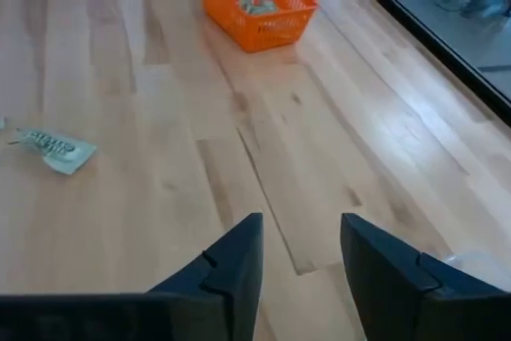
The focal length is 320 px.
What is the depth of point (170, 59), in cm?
38.5
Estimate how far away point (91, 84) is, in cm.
33.6
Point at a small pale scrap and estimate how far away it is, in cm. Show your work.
Location: (67, 152)
Opposite edges: (20, 142), (86, 161)
Size in the image = sqrt((86 - 20)^2 + (161 - 142)^2) = 69 px
Actual size ≈ 6.2 cm
Depth = focal length * actual size / size in the image = 320 * 6.2 / 69 = 28.8 cm
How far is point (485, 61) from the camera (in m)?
2.322
